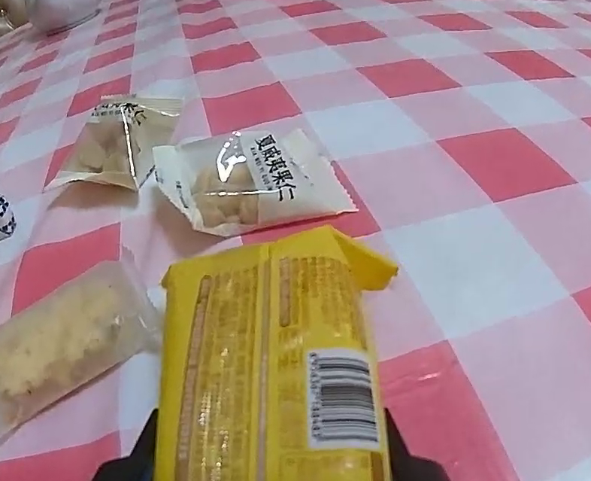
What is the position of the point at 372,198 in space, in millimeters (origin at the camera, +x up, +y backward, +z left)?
(19, -198, -33)

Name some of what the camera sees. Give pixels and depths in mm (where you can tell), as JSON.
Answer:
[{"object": "pink-and-white checked tablecloth", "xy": [528, 150], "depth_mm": 217}, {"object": "yellow packet", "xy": [273, 429], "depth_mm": 87}, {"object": "clear-wrapped crumbly cake", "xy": [62, 354]}]

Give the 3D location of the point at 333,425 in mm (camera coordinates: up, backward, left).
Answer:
(-36, -86, -8)

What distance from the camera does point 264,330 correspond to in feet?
0.345

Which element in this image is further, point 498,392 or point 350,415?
point 498,392

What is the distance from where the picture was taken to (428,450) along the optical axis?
0.114 metres

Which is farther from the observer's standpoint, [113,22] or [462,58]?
[113,22]

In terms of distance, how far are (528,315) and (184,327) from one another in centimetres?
11.3

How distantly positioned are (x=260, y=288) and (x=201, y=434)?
40 millimetres

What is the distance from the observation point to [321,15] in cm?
42.6

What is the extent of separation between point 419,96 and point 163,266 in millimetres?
185

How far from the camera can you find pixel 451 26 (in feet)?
1.228

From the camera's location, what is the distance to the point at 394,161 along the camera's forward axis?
0.716 feet

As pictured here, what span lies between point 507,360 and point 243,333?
0.277ft

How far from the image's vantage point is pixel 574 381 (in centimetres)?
12.2

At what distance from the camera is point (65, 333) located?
154 millimetres

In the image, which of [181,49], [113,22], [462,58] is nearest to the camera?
[462,58]

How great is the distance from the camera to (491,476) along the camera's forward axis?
4.15 inches
